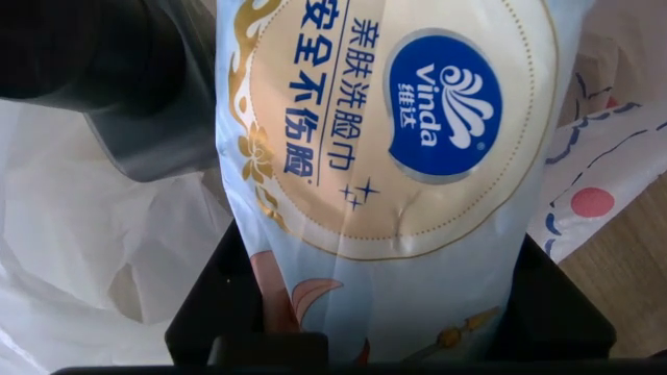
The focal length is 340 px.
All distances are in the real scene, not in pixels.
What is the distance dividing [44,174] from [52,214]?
0.074ft

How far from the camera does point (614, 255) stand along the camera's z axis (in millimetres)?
222

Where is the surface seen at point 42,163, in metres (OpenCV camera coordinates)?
(-0.161, -0.014, 0.187)

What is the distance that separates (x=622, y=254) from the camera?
0.22 metres

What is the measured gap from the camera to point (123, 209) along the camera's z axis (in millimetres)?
184

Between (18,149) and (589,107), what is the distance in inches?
13.12

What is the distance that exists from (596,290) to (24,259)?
0.35 meters

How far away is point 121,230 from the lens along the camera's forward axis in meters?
0.18

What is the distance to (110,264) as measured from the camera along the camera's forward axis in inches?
7.15

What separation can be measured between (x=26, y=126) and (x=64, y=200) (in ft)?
0.15

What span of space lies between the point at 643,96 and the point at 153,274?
30.9 centimetres

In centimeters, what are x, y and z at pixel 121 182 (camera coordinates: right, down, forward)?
(-11.7, -0.3, 18.7)

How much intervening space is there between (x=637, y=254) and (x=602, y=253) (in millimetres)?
23

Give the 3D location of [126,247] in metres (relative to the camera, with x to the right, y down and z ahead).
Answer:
(-0.111, 0.032, 0.181)

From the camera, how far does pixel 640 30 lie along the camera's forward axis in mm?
207

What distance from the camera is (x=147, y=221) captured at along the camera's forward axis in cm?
18.1

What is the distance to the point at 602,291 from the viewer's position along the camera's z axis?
0.731 ft

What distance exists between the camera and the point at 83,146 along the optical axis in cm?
18.7
